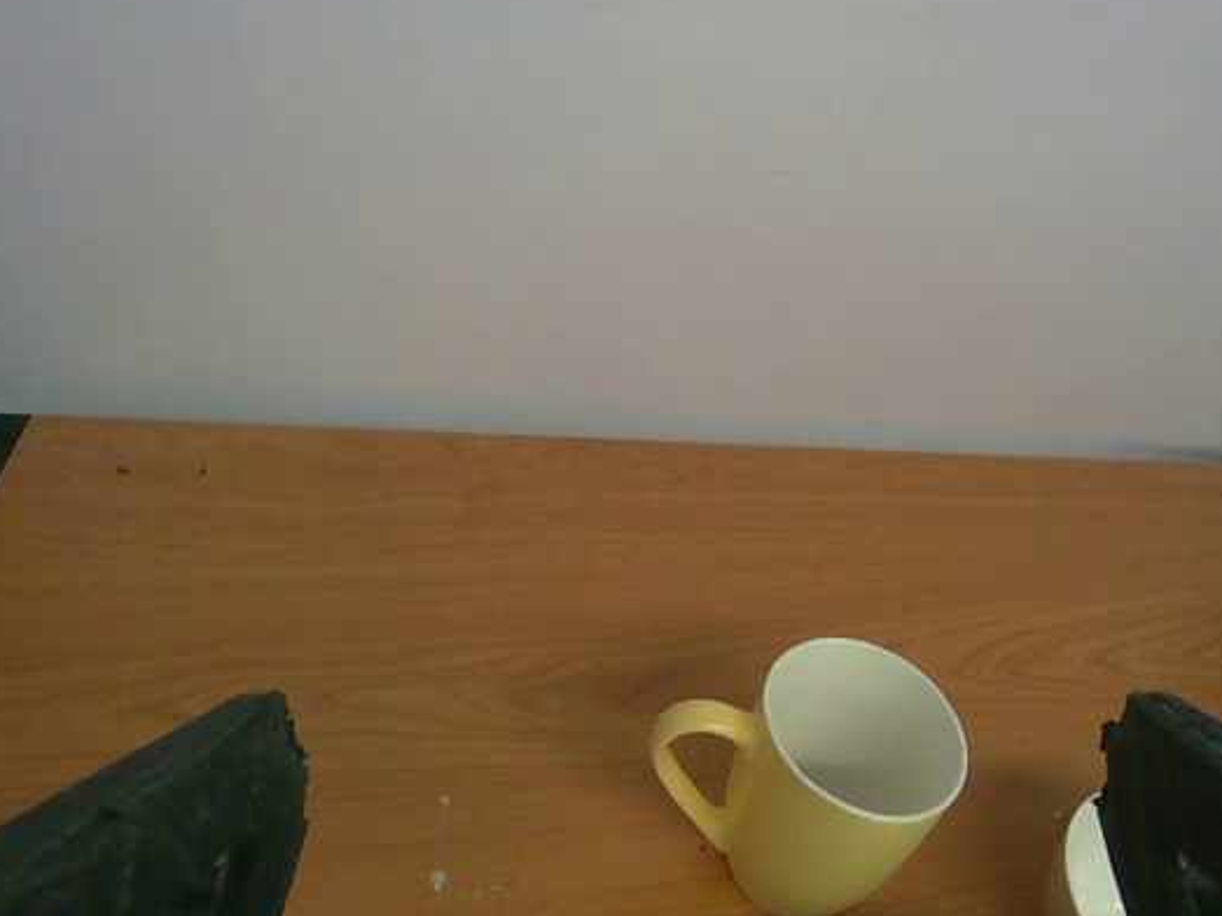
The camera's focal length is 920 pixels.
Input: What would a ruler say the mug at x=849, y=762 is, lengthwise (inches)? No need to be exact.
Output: 4 inches.
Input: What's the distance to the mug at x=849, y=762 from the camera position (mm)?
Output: 387 millimetres.
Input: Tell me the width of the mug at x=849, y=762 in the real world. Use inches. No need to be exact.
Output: 3 inches.
